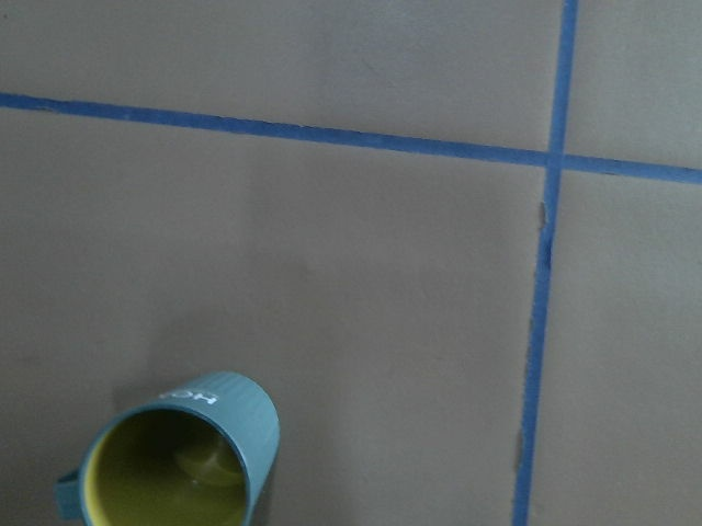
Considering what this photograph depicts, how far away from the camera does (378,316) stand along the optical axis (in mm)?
337

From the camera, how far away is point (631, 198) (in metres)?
0.336

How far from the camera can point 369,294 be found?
33.8 centimetres

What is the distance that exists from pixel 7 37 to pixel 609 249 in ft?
1.416

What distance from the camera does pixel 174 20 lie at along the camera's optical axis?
13.53 inches

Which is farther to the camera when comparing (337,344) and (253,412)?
(337,344)

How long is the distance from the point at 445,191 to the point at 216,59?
178 millimetres

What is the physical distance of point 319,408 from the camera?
0.337m

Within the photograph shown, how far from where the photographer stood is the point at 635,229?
336mm

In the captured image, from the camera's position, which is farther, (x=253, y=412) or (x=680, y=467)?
(x=680, y=467)

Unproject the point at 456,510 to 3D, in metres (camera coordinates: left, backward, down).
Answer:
(-0.069, -0.334, 0.164)

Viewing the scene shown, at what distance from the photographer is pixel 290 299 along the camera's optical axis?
339 mm

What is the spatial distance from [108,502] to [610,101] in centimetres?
38.4

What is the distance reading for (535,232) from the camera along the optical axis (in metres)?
0.336

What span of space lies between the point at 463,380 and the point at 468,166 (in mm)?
143

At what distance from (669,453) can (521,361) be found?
11.5cm

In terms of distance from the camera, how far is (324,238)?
33.9 cm

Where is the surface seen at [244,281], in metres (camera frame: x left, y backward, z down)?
(0.072, -0.339, 0.013)

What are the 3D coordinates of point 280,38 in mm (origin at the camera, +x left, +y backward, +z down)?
(49, -342, -150)

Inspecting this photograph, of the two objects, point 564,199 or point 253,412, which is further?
point 564,199

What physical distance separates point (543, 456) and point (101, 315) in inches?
12.14
